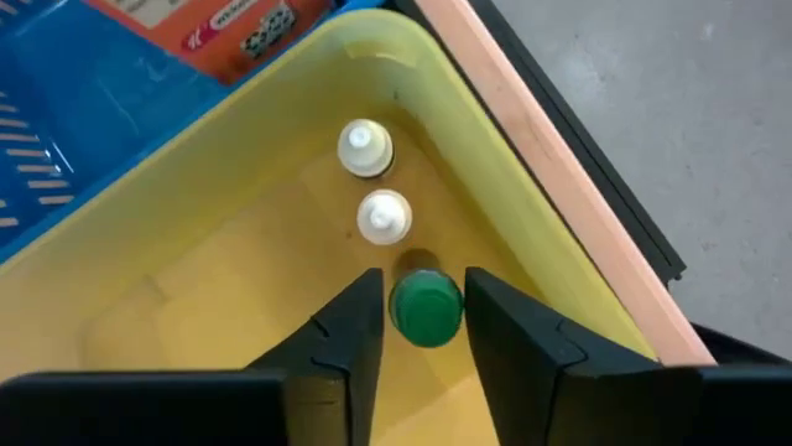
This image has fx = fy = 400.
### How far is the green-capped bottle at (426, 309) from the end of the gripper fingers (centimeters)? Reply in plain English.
I'd put it at 1.4 cm.

